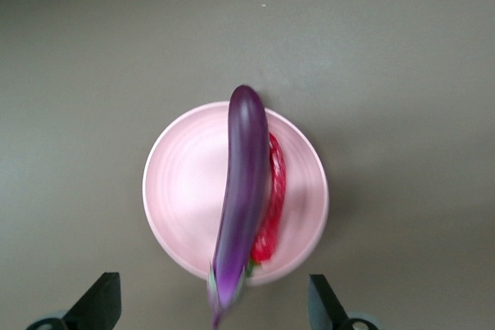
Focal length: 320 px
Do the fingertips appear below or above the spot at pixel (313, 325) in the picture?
above
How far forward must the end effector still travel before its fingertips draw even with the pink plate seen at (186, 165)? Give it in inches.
7.6 inches
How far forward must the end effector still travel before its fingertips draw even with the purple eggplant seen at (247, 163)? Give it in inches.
4.7 inches
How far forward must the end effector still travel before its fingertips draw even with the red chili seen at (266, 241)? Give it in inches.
6.5 inches
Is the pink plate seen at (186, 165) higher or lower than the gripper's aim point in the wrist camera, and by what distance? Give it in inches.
1.6 inches up
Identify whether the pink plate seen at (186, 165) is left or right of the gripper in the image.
left
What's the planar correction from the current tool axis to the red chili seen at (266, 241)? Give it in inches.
1.7 inches right, then 1.4 inches down
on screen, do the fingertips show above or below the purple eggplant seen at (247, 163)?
below
